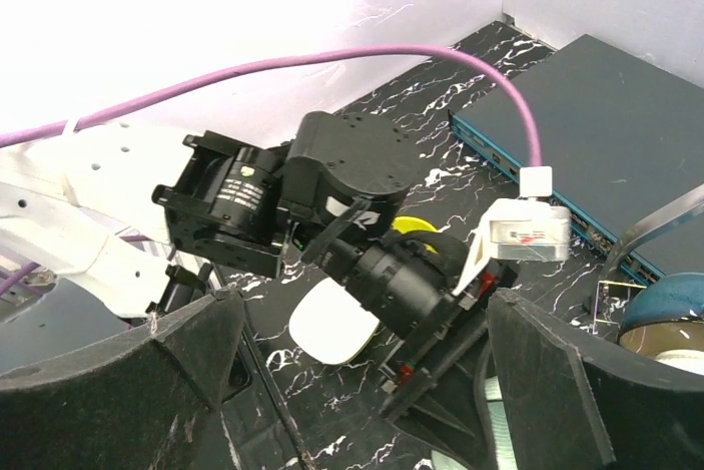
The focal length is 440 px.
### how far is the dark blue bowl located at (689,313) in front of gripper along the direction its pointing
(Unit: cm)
About 9.6 cm

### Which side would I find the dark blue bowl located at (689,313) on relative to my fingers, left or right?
Right

